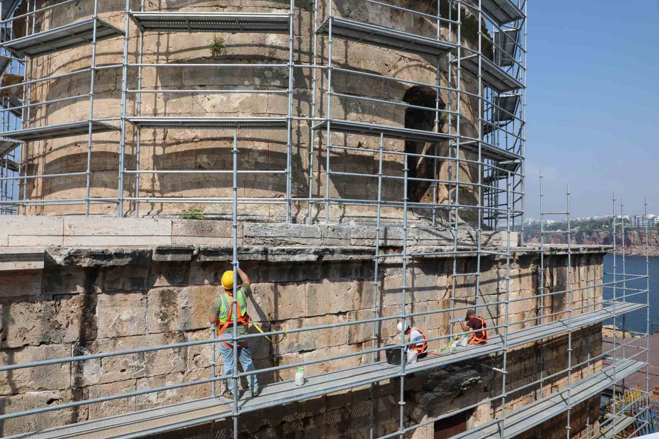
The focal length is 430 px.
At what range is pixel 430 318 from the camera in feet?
23.2

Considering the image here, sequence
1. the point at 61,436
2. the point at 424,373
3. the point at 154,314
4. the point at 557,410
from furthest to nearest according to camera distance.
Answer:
the point at 557,410 > the point at 424,373 > the point at 154,314 > the point at 61,436

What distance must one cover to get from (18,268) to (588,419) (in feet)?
39.1

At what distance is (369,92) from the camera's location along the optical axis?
26.5 ft

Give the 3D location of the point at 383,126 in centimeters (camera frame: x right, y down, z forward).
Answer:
(93, -160, 742)

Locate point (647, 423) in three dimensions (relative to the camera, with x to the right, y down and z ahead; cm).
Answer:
(739, 474, 1011)

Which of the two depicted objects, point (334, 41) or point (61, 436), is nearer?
point (61, 436)

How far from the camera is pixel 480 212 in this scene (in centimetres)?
836

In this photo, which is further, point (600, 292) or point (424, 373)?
point (600, 292)

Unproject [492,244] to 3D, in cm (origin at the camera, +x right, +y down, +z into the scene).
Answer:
(307, 46, 820)

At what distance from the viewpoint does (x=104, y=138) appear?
757 centimetres

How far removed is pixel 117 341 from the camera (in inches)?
182

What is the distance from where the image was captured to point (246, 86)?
7.39 meters

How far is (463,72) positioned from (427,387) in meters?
6.54

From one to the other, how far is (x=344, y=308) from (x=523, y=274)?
4.34 meters

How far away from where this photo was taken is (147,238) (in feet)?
16.8

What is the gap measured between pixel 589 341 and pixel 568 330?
3.00 m

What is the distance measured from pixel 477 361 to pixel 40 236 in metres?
6.72

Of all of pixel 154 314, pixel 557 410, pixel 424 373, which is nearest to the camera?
pixel 154 314

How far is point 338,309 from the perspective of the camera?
6.08m

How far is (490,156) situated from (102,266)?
8495 mm

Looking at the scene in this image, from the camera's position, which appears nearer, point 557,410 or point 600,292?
point 557,410

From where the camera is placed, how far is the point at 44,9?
759 cm
